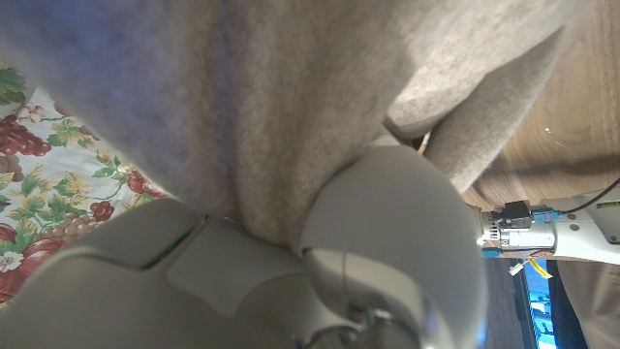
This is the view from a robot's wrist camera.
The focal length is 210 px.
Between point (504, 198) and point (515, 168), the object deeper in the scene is point (504, 198).
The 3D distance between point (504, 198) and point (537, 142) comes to 16 cm.
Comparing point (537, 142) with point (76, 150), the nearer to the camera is point (537, 142).
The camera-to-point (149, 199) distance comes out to 53 cm.
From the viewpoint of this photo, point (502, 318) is 144 cm away.
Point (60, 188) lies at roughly 47 cm from the camera.
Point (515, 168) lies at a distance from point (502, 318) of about 169 cm.
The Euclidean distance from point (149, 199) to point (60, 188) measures 16 cm.
